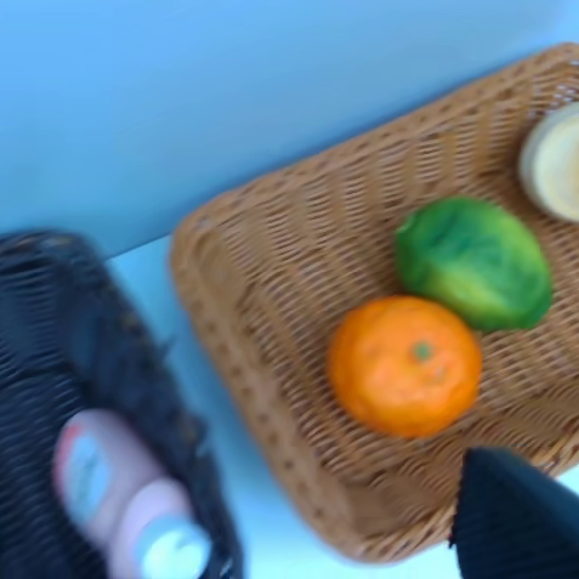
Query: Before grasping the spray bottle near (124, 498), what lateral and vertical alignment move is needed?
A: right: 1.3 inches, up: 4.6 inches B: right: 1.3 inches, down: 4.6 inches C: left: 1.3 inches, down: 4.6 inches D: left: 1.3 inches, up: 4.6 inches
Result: C
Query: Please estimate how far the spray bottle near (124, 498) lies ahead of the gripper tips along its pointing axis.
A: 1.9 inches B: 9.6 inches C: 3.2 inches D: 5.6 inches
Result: D
